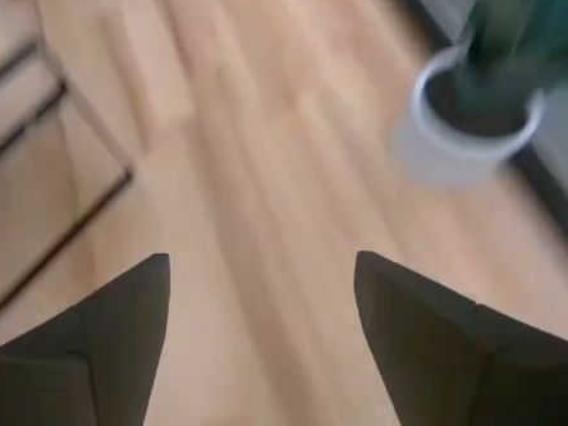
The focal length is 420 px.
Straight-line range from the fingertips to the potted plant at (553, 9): 270 mm.
